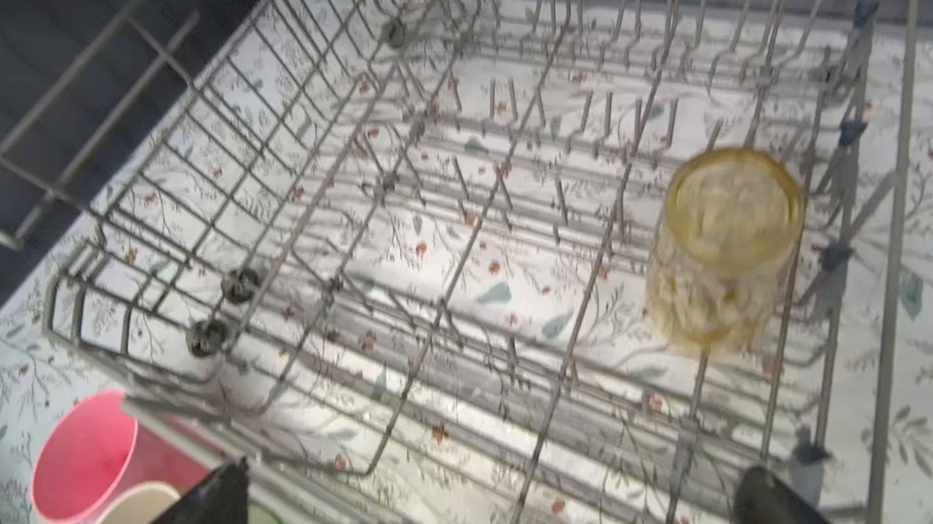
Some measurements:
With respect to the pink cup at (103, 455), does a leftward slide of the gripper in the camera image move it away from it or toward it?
Toward it.
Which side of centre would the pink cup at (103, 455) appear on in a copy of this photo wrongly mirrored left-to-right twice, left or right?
Left.
